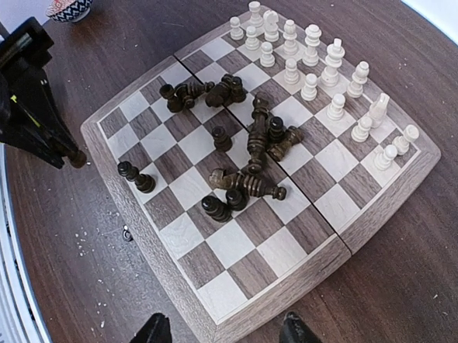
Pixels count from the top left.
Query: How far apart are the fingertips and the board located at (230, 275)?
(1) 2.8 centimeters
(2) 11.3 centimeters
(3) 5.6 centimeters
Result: 2
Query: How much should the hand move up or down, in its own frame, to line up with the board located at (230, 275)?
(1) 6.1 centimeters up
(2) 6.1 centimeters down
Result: 2
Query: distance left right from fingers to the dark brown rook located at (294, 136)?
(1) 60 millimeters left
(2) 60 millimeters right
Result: 2
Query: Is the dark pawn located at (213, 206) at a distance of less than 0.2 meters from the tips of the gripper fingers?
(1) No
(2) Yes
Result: 2
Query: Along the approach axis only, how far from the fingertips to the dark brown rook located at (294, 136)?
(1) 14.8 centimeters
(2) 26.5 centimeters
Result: 1
